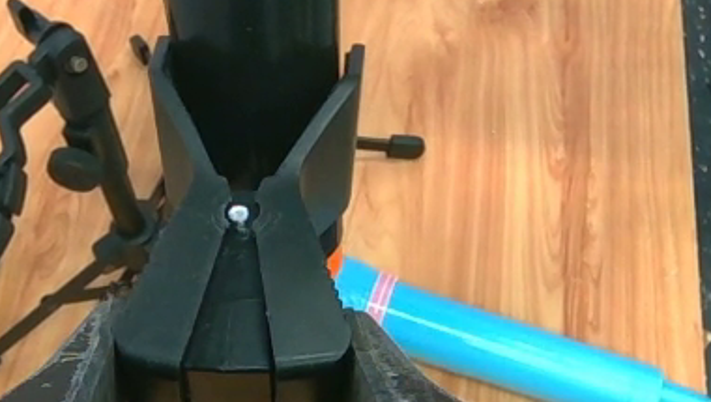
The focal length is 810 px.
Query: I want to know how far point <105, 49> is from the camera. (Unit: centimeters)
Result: Maybe 55.6 centimeters.
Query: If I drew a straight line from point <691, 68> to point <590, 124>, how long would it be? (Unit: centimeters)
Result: Roughly 9.9 centimeters.
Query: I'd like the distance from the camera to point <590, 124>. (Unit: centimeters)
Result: The camera is 52.3 centimeters from point <590, 124>.
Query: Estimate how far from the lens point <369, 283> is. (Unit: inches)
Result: 16.1 inches from the camera.
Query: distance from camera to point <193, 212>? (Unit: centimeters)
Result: Its depth is about 14.0 centimeters.
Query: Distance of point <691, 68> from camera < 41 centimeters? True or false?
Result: false
